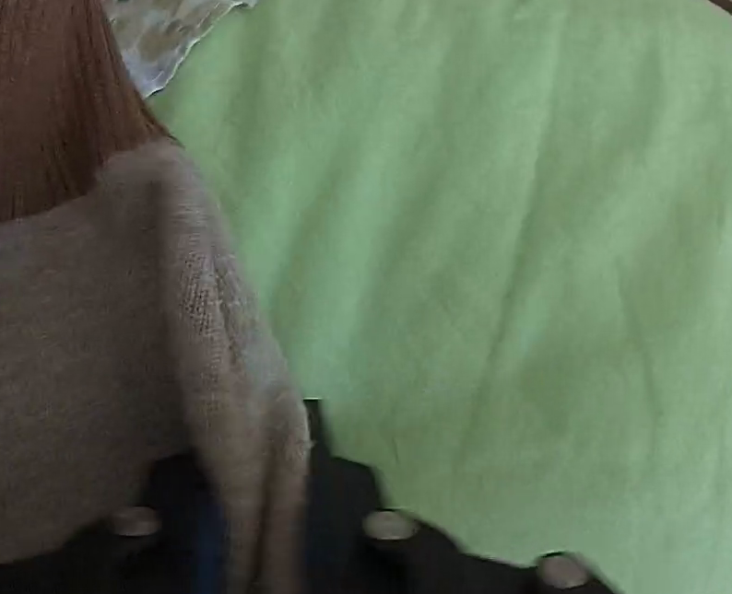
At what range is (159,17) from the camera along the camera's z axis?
136 millimetres

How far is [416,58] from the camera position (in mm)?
148

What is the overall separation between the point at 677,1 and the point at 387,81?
0.459ft

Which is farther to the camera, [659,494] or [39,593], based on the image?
[659,494]

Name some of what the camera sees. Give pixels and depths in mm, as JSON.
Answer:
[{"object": "green sheet", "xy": [550, 202], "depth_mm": 139}]

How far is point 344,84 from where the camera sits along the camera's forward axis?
0.141 metres

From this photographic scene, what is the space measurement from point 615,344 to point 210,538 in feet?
0.332

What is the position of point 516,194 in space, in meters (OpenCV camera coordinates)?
(0.038, -0.025, 0.138)

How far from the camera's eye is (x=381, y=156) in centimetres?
13.6

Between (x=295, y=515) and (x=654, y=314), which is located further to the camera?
(x=654, y=314)

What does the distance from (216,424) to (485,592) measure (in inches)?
1.96

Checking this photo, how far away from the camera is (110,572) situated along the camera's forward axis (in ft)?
0.215

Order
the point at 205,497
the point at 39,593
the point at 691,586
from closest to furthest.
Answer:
the point at 39,593 → the point at 205,497 → the point at 691,586

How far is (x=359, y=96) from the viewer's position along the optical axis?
0.461 ft

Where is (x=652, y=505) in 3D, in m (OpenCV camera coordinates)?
(0.071, 0.050, 0.118)

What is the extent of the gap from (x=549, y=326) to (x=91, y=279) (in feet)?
0.329

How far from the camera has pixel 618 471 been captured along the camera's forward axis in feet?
0.393

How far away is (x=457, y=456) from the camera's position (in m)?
0.115
